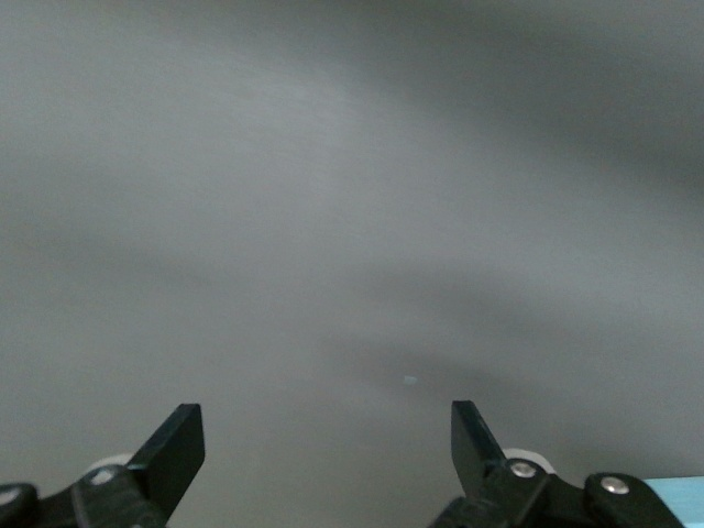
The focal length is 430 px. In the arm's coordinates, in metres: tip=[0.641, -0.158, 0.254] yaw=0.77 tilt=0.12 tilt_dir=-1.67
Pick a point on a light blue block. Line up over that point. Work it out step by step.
Light blue block: pixel (683, 494)
Spot straight below the gripper: (369, 288)
Gap right in the image ≈ 0.307 m
Gap up in the image ≈ -0.204 m
Image right, in the arm's axes = (cos(yaw), sin(yaw)) = (cos(0.77), sin(0.77)) = (0.718, 0.696)
Image up, in the arm's axes = (-sin(yaw), cos(yaw)) = (-0.696, 0.718)
Move = gap right × image right + gap up × image up = 0.307 × (0.718, 0.696) + (-0.204) × (-0.696, 0.718) = (0.362, 0.067) m
Target = tip + move = (0.641, -0.158) + (0.362, 0.067) = (1.003, -0.091) m
Distance to move = √(0.362² + 0.067²) = 0.368 m
Lined up already (within 0.02 m)? 0.368 ≥ 0.02, so no
